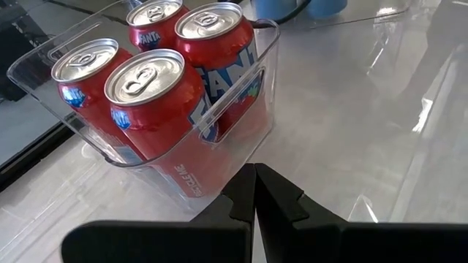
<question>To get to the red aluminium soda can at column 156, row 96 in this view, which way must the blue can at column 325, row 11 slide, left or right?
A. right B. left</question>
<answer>B</answer>
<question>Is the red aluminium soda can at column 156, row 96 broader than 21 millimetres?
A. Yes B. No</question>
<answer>A</answer>
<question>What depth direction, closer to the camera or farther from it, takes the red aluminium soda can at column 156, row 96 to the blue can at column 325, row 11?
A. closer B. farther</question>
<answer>B</answer>
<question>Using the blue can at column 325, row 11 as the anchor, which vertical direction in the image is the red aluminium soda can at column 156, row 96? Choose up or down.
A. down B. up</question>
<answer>A</answer>
